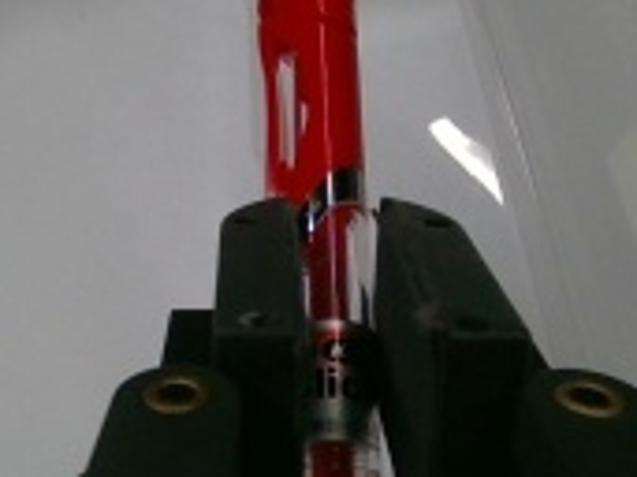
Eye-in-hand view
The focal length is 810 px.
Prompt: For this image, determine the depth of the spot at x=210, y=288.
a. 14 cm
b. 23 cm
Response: b

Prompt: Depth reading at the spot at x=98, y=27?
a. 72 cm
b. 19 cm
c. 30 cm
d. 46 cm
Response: c

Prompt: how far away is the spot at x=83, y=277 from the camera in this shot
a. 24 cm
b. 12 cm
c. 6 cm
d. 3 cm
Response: a

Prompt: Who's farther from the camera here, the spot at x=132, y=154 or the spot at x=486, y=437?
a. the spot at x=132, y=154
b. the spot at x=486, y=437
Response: a

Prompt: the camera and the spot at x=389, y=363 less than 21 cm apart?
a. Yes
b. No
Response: a

